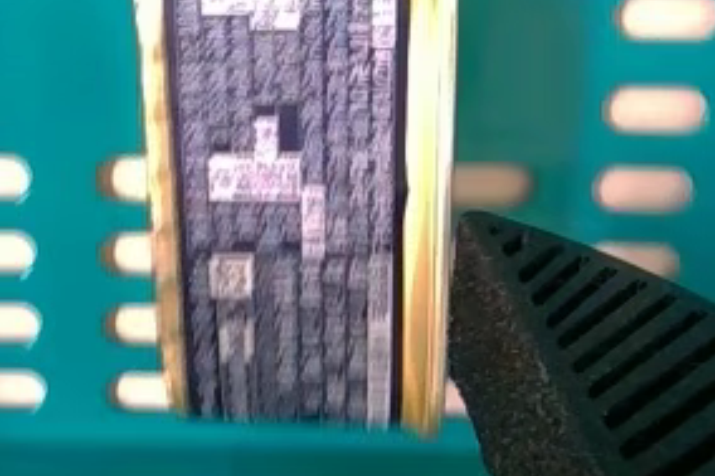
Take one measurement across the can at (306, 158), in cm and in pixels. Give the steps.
Physical size ~ 5.1 cm
Edge pixels: (146, 155), (451, 161)
Size in the image = sqrt((451 - 146)**2 + (161 - 155)**2) = 305 px
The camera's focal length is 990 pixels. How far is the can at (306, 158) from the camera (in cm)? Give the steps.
Depth = focal length * physical size / size in the image = 990 * 5.1 / 305 = 16.6 cm
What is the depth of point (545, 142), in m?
0.214
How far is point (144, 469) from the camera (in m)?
0.231
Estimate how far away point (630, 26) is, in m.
0.206
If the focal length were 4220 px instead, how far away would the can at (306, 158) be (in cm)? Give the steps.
Depth = focal length * physical size / size in the image = 4220 * 5.1 / 305 = 70.6 cm
